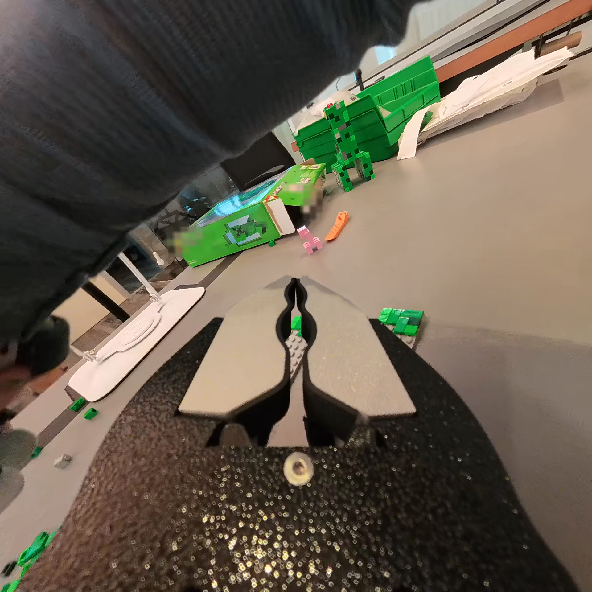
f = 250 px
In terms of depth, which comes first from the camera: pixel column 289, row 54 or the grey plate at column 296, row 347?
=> Pixel column 289, row 54
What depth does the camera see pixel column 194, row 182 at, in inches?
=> 142.7 inches
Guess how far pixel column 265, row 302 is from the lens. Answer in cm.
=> 10.5 centimetres
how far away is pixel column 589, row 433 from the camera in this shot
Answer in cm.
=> 11.0 centimetres
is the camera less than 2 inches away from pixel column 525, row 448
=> No
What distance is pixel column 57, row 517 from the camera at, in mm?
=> 209 millimetres
